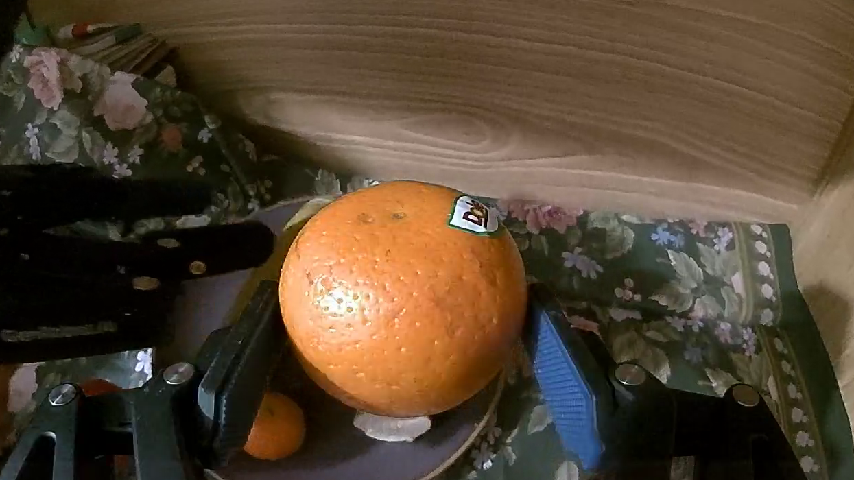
(1) what is distance between the dull purple-grey plate at pixel column 345, row 472 and the big orange at pixel column 403, row 297
(Unit: centimeters) Just the number.
Solution: 13.1
(2) what is distance between the green-edged sticker at pixel column 474, row 217 and the dark green cloth at pixel column 673, row 280
(Unit: centimeters) Just the number.
Solution: 20.7
(3) How wide is the big orange where the fingers would close on it (centimeters)? Just the number.
Solution: 5.9
